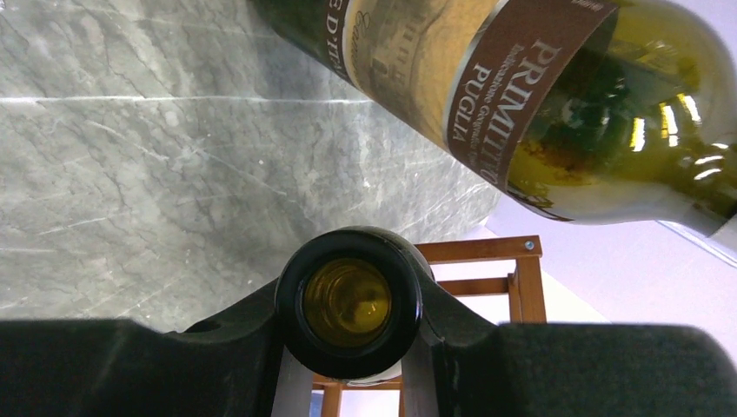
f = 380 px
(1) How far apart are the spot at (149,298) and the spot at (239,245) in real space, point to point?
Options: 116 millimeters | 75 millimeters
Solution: 75 millimeters
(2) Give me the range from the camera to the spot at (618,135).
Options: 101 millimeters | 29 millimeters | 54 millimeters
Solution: 101 millimeters
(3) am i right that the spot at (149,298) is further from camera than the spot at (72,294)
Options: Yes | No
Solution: Yes
